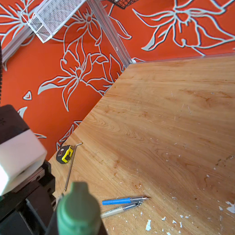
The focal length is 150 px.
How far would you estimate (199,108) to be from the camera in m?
0.464

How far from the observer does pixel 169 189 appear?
36.6 cm

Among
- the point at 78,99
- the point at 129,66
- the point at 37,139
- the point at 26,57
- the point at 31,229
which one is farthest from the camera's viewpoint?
the point at 129,66

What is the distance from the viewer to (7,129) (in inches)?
3.24

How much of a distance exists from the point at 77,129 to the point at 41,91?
23.6 cm

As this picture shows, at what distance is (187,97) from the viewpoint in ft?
1.660

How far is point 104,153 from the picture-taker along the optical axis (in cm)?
52.0

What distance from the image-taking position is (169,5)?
55.0 centimetres

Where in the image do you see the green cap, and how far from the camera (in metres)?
[77,222], 0.059 metres

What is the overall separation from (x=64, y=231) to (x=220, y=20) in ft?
2.014

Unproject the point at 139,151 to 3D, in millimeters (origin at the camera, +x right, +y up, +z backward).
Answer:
(54, -91, -461)

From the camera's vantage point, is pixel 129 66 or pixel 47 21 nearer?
pixel 47 21

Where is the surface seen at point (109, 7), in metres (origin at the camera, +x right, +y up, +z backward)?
(-0.041, 0.450, -0.678)

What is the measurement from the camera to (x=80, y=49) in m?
0.695

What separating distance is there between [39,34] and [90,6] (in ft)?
0.946

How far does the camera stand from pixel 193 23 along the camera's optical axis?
555mm

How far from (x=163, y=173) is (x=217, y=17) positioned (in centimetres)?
43.0
